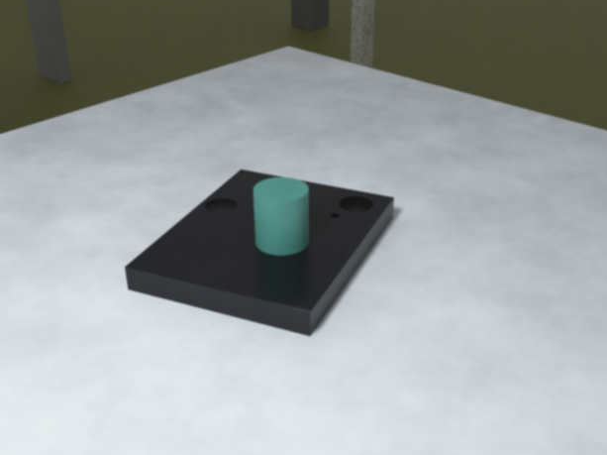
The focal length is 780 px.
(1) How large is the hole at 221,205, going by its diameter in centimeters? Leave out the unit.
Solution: 2.6
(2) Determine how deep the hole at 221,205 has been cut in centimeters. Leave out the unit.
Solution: 0.4
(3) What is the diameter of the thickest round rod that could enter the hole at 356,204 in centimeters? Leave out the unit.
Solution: 2.8
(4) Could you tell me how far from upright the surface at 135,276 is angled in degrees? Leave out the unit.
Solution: 0
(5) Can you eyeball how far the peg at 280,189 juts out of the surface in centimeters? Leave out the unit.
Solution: 4.3
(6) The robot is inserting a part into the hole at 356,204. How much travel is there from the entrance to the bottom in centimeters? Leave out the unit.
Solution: 0.6
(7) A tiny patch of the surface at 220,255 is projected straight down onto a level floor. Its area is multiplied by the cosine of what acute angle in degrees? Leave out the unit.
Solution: 0
